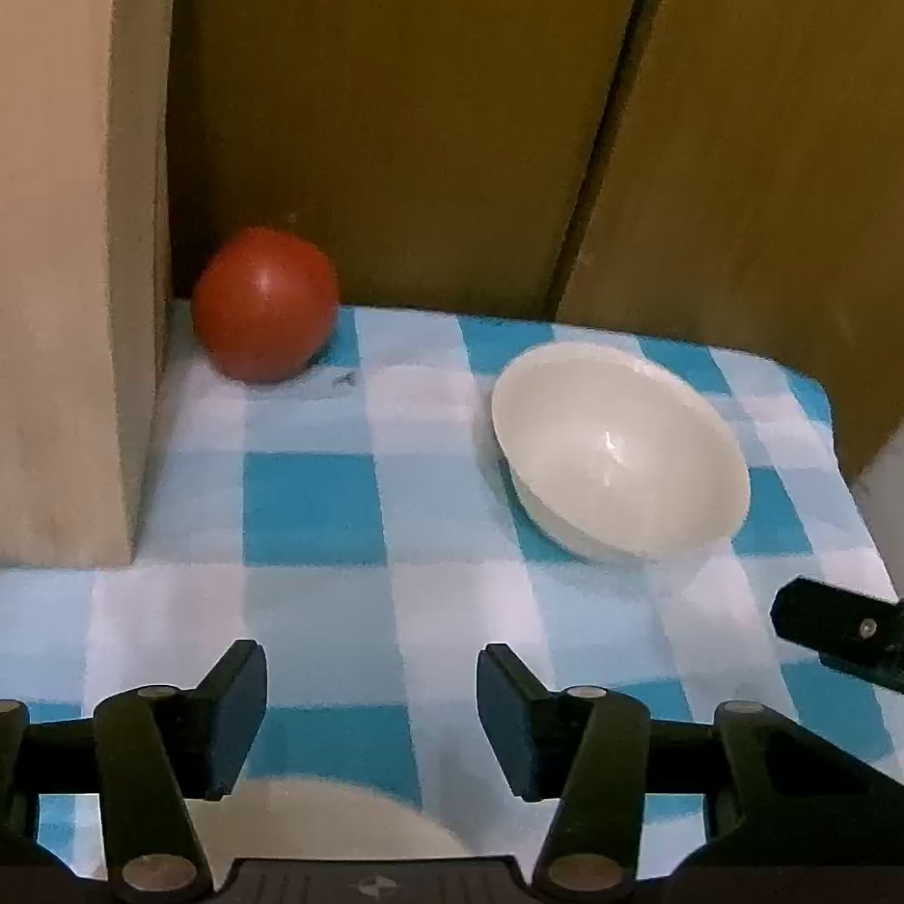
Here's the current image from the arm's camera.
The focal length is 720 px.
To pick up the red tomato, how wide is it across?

Close to 6.1 cm.

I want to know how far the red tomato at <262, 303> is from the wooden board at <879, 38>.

34.4 cm or so.

